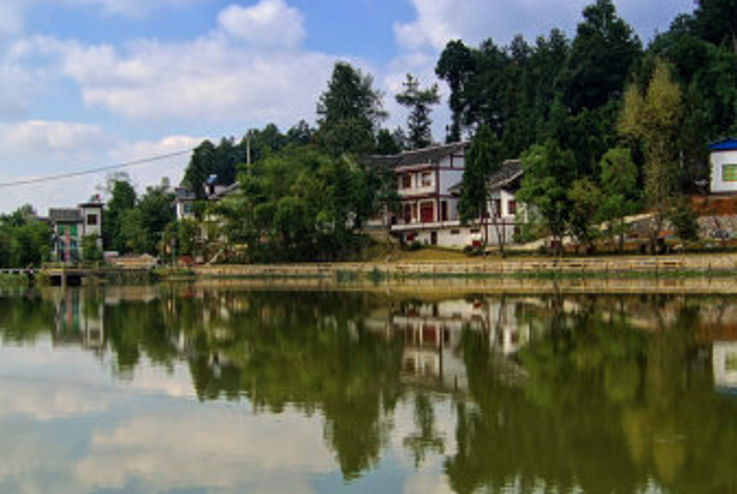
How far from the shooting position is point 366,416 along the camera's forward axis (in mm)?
11504

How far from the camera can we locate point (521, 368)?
15.3 metres

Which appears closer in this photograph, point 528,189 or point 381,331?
point 381,331

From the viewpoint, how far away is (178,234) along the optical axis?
65153 mm

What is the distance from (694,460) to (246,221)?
166ft

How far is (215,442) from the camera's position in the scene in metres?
10.1

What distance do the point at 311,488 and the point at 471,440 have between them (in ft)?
7.76

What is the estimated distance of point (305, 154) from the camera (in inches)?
2334

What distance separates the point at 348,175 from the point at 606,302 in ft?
89.9

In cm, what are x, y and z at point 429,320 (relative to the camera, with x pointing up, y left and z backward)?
(-199, -167, -2589)

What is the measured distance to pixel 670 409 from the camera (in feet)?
35.8

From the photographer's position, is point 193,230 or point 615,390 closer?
point 615,390

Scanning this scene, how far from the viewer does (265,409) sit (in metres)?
12.1

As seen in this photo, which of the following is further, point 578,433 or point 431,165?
point 431,165

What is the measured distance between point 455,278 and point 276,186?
15764mm

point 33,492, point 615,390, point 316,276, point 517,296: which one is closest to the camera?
point 33,492

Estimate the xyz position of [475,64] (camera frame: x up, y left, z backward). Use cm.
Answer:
(1475, -872, -7793)

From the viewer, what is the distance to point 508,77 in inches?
2847

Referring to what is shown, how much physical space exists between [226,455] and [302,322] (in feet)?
55.8

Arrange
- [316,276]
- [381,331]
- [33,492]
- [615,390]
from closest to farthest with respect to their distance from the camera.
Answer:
1. [33,492]
2. [615,390]
3. [381,331]
4. [316,276]

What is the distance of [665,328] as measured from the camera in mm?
20406

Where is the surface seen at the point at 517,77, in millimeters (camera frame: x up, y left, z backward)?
(12643, -11157, -71783)

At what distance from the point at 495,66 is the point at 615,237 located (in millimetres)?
33707
